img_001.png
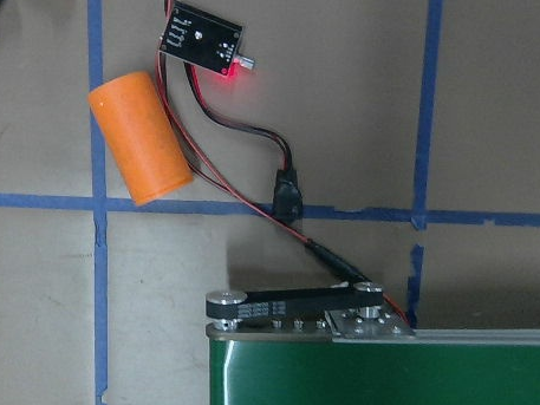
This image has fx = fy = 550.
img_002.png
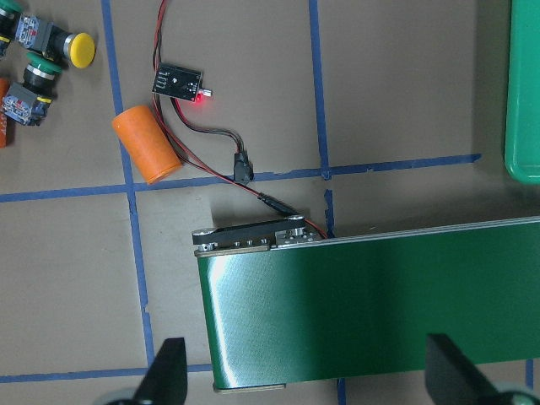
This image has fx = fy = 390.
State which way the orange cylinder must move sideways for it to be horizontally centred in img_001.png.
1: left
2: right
2: right
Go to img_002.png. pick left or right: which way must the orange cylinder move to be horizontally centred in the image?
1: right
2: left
1: right
